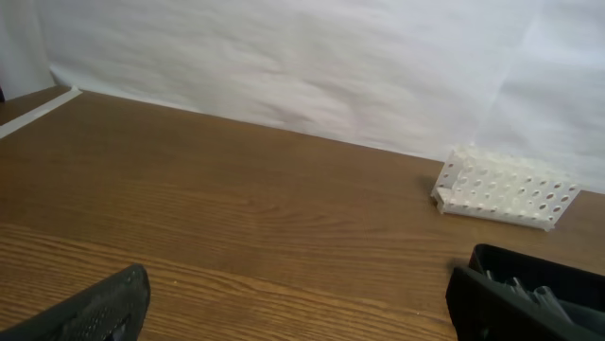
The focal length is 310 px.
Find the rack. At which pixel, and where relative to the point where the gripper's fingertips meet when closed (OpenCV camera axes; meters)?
[504,186], offset (0.301, -0.014, 0.342)

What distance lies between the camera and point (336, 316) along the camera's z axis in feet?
0.931

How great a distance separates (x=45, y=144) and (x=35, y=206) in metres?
0.159

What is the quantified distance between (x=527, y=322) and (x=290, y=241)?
1.008ft

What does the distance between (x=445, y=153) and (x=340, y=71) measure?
273mm

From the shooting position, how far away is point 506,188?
0.440 meters

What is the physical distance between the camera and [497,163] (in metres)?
0.434

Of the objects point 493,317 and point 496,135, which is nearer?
point 493,317

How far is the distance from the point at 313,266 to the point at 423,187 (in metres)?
0.289

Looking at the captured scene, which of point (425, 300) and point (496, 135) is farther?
point (496, 135)

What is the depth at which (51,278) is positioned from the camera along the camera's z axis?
27.3cm

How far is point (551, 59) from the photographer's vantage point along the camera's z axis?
522mm

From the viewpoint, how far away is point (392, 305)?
30.5 cm

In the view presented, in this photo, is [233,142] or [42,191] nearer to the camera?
[42,191]

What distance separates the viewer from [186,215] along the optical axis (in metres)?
0.371

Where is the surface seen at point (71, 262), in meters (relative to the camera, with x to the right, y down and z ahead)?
(-0.213, 0.087, 0.288)

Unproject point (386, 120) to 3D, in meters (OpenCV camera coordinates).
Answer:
(0.179, -0.100, 0.606)

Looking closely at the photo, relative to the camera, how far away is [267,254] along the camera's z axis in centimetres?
33.8
